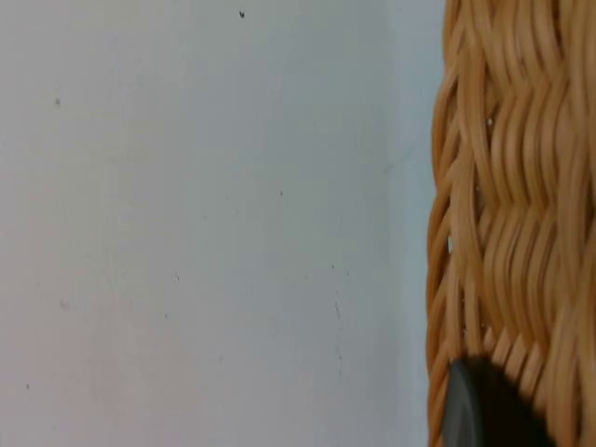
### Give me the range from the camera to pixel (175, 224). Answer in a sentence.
Pixel (175, 224) sits about 25.5 cm away.

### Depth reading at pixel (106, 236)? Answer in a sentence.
Pixel (106, 236) sits about 24.0 cm away.

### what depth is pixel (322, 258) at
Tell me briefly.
29.7 cm from the camera.

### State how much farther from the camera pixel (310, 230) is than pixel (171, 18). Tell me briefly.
4.0 cm farther.

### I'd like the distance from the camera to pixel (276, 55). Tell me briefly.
Somewhere near 28.0 cm.

